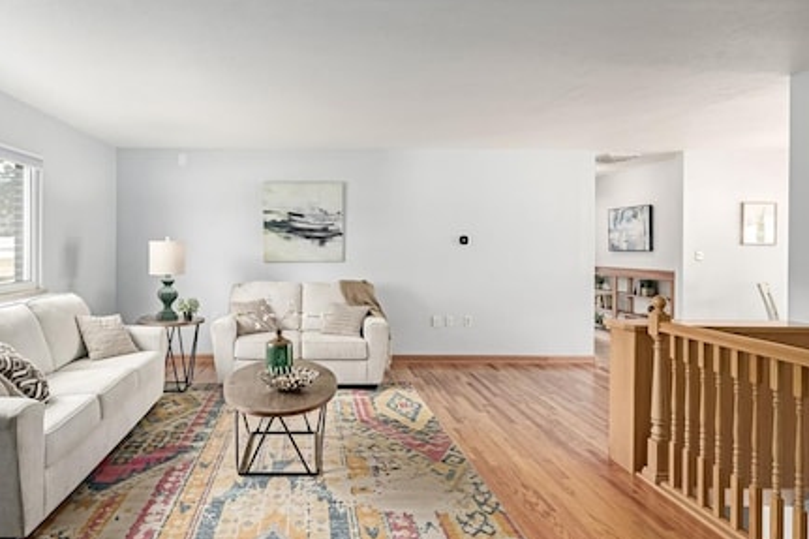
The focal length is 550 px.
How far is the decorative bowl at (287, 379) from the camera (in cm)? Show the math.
Edge pixels: (263, 378), (317, 378)
Actual span ≈ 32.2 cm
Span in the image = 317 − 263 = 54 px
Depth = focal length × actual span / span in the image = 550 × 32.2 / 54 = 328.0 cm
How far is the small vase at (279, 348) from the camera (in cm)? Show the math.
Edge pixels: (279, 328), (279, 373)
Actual span ≈ 27.1 cm
Span in the image = 373 − 328 = 45 px
Depth = focal length × actual span / span in the image = 550 × 27.1 / 45 = 331.2 cm
